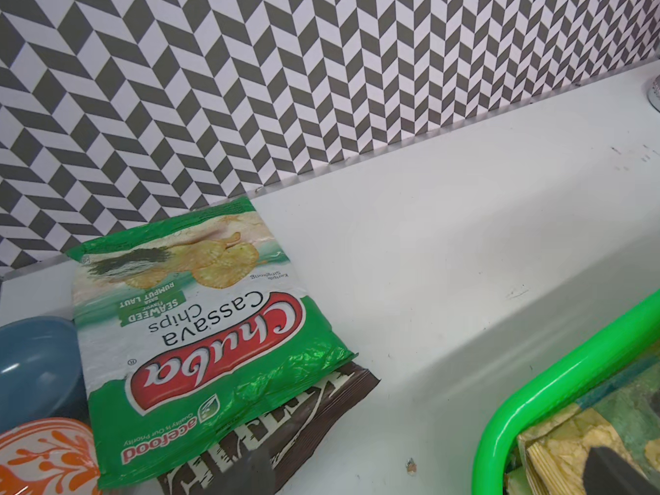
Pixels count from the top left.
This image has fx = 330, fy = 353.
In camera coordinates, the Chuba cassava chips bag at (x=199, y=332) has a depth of 0.35 m.
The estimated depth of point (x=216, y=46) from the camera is 0.40 m.
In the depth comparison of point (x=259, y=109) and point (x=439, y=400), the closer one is point (x=439, y=400).
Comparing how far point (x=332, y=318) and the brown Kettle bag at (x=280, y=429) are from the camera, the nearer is the brown Kettle bag at (x=280, y=429).
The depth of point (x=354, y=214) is 0.45 m.
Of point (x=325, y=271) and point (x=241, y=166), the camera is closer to point (x=325, y=271).
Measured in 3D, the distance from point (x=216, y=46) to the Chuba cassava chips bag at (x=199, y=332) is 0.28 m.
